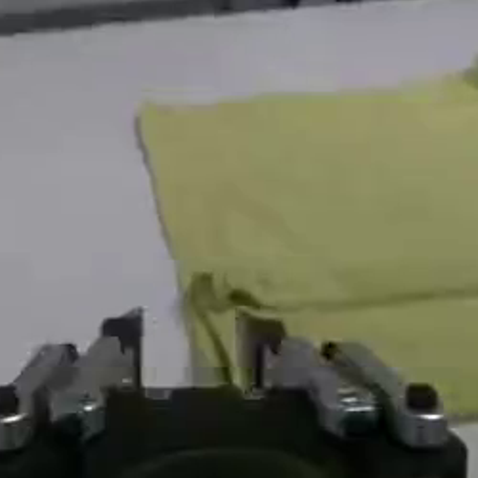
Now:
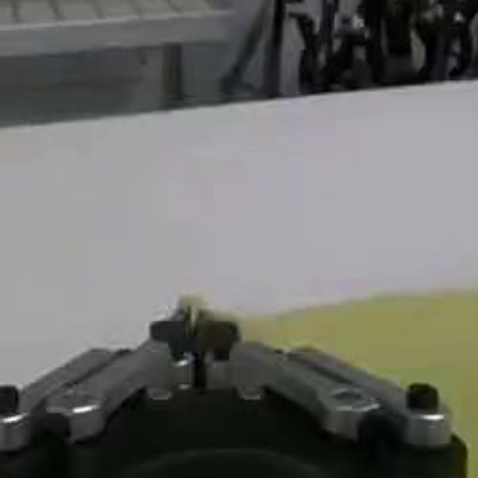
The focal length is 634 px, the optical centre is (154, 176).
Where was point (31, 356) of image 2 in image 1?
[67, 117]
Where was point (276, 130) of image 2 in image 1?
[242, 28]
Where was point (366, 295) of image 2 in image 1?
[255, 96]
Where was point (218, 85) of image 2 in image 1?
hidden
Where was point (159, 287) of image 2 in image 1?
[141, 94]
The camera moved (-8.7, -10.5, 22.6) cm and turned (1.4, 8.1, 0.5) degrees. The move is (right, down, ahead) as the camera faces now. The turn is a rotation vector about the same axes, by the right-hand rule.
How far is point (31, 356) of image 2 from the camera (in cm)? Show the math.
Same point in image 1: (67, 117)
Lens distortion: small
Without the rotation = (67, 117) rotated by (-1.4, -8.1, -0.5) degrees = (-27, 132)
Shift in y = 132 - 356 = -224 px
Pixels from centre = 132 - 176 = -44 px
Depth = (focal length * move down - pixels from centre * move ahead) / shift = (634 * (-10.5) - (-44) * 22.6) / (-224) = (-6657 - (-994.4)) / (-224) = -5662.6 / (-224) = 25.3 cm
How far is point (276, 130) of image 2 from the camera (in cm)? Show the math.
Same point in image 1: (242, 28)
Lens distortion: small
Without the rotation = (242, 28) rotated by (-1.4, -8.1, -0.5) degrees = (150, 45)
Shift in x = 150 - 276 = -126 px
Pixels from centre = 150 - 154 = -4 px
Depth = (focal length * move right - pixels from centre * move ahead) / shift = (634 * (-8.7) - (-4) * 22.6) / (-126) = (-5515.8 - (-90.4)) / (-126) = -5425.4 / (-126) = 43.1 cm
